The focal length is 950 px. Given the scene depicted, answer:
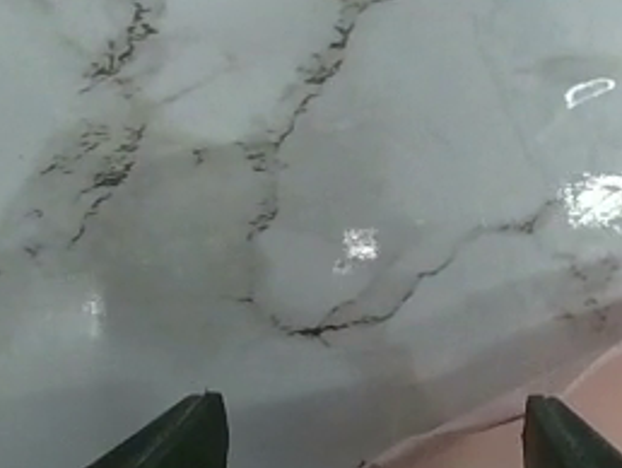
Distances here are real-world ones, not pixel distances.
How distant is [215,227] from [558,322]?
66mm

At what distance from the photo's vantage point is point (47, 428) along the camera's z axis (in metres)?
0.170

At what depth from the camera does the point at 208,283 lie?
171 millimetres

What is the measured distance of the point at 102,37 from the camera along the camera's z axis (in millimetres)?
170

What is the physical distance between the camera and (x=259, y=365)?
0.564 ft

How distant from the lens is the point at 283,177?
6.76 inches

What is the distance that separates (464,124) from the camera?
173mm

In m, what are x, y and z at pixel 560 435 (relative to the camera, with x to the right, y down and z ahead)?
(0.032, 0.026, 0.117)

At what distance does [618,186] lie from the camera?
17.5 cm

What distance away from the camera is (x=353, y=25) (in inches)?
6.76

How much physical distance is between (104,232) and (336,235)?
4.1 centimetres

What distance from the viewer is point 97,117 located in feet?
0.557

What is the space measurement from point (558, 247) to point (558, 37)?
0.039 metres

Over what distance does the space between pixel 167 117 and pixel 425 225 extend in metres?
0.050

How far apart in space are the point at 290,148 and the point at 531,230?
0.047 meters

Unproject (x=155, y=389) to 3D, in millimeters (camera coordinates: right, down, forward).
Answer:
(-28, 28, 171)

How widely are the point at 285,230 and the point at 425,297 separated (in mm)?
28

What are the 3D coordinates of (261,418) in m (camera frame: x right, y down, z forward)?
(-0.009, 0.034, 0.172)
